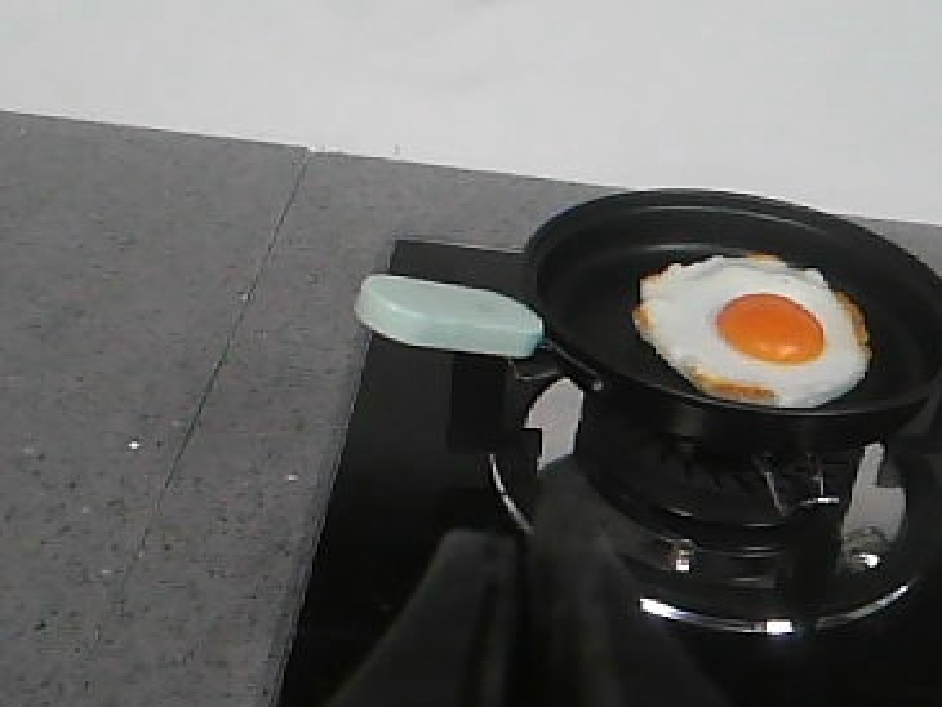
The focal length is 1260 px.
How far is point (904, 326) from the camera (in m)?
0.483
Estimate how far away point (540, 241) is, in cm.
48.5
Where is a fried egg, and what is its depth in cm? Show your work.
Pixel: (757, 328)
Edges: (638, 331), (865, 331)
Size in pixels = 865 - 638 = 227 px
Actual size ≈ 8.8 cm
Distance from the camera = focal length * actual size / size in pixels = 1260 * 8.8 / 227 = 48.8 cm
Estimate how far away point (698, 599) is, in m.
0.437
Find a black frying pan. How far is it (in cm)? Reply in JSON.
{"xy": [592, 256], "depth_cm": 50.3}
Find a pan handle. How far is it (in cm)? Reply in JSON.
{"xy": [401, 308], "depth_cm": 37.5}
